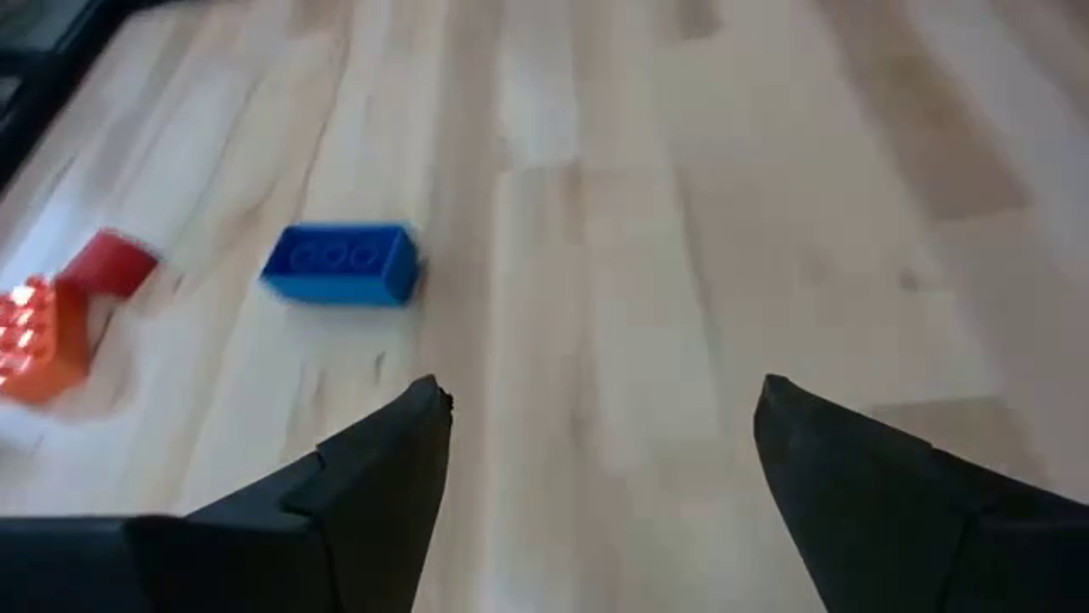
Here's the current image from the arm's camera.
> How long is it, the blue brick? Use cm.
6.8 cm.
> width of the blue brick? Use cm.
3.6 cm.
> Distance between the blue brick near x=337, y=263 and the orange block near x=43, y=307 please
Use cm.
16.3 cm.
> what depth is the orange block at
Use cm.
27.3 cm.
